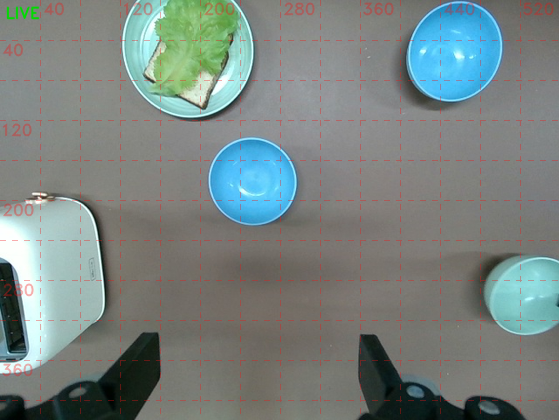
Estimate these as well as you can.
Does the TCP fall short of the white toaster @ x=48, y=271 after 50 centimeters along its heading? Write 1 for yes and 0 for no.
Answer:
0
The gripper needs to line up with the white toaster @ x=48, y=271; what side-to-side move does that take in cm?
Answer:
Left: 30.9 centimeters
